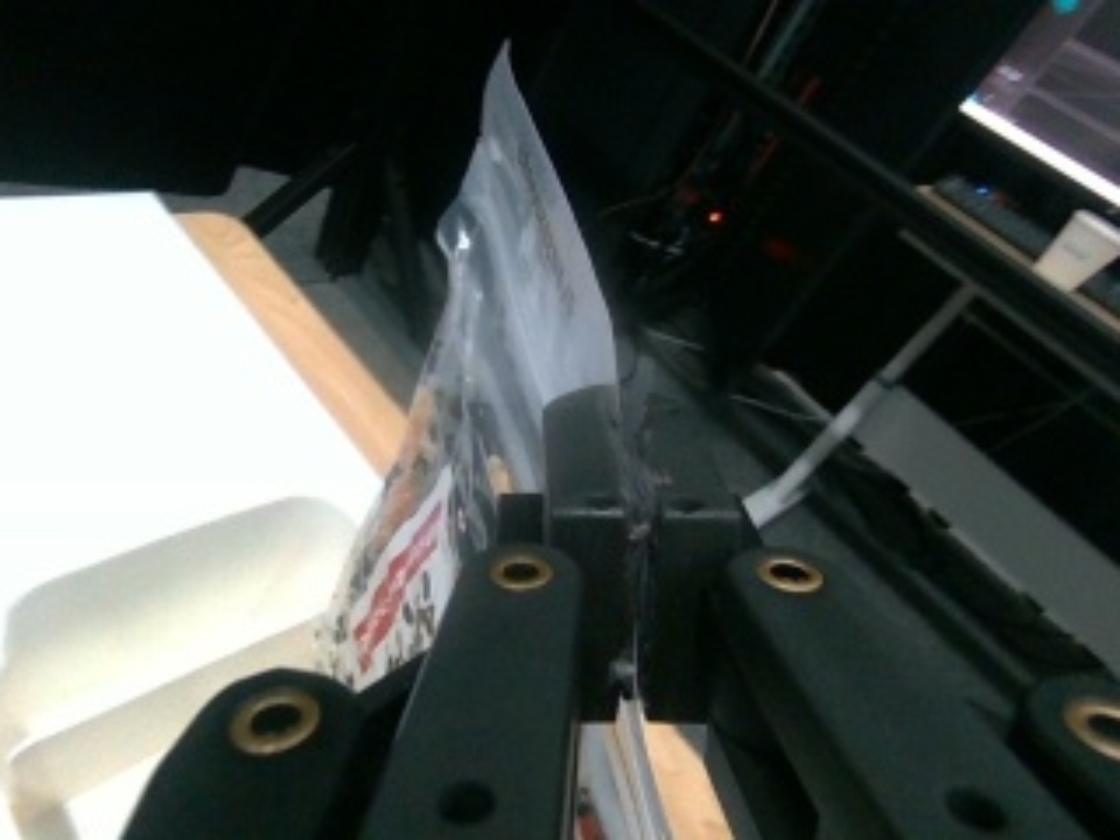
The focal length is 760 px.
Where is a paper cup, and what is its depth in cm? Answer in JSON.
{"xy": [1090, 243], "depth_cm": 99.3}
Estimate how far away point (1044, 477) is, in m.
1.489
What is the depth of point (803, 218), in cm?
180.2
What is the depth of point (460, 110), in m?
1.496
